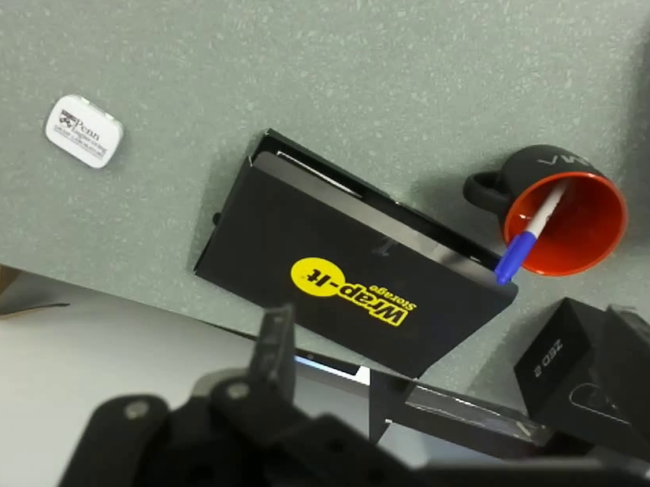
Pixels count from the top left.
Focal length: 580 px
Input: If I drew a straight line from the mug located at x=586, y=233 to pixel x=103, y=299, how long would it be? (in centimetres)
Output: 78.3cm
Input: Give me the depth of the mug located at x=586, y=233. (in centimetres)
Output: 47.4cm
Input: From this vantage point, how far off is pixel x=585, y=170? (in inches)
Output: 16.6in
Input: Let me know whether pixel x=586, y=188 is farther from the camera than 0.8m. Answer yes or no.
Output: no
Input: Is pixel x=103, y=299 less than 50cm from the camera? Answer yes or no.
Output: no
